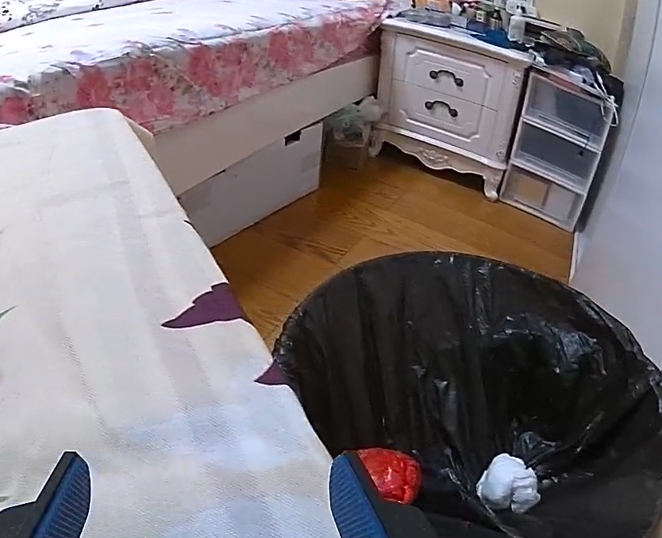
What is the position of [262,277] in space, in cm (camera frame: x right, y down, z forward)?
(-17.4, 2.1, 123.9)

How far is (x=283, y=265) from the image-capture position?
1.290 m

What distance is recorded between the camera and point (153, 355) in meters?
0.172

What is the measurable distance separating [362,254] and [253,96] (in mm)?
519

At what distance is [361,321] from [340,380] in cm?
4.5

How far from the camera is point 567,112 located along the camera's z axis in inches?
60.32

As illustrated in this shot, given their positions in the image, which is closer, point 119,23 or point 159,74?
point 159,74

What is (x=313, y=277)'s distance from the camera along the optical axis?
1.270 m

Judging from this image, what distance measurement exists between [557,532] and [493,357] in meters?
0.144

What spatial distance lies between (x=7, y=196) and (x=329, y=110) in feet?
4.551

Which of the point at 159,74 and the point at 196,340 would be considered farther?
the point at 159,74

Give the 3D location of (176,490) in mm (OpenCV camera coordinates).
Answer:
(-44, 66, 130)

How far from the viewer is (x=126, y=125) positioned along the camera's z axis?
359 millimetres

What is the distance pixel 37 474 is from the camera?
0.124 meters

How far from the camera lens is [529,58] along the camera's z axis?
1.482 metres

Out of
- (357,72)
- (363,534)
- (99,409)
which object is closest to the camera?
(363,534)

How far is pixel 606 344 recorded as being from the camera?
33.7cm

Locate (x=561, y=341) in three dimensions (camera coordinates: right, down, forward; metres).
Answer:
(0.186, 0.049, 0.356)

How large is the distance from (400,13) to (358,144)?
0.602 meters

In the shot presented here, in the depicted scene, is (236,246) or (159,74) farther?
(236,246)

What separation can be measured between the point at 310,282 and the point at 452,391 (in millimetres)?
907

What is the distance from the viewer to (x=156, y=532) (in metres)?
0.118

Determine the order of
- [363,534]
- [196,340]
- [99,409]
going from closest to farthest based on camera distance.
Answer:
1. [363,534]
2. [99,409]
3. [196,340]
